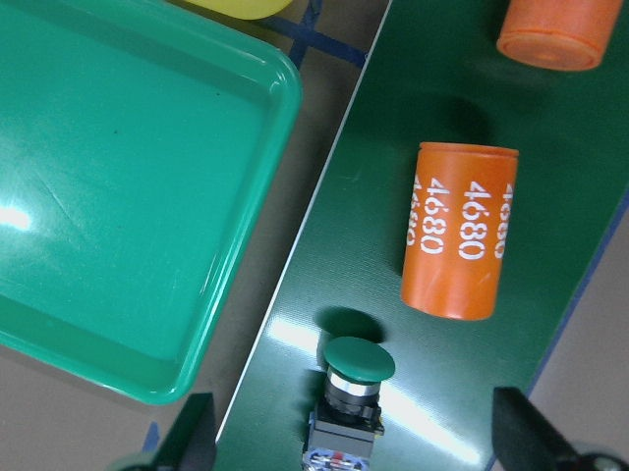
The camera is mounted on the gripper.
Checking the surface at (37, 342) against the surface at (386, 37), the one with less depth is the surface at (386, 37).
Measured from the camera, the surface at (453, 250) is 20.7cm away.
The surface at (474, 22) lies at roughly 22.6cm from the camera.
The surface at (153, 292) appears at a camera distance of 32.8cm.
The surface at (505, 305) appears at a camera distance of 24.6cm.
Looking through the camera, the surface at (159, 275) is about 32.5cm away.
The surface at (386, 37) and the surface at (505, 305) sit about 15.3cm from each other.
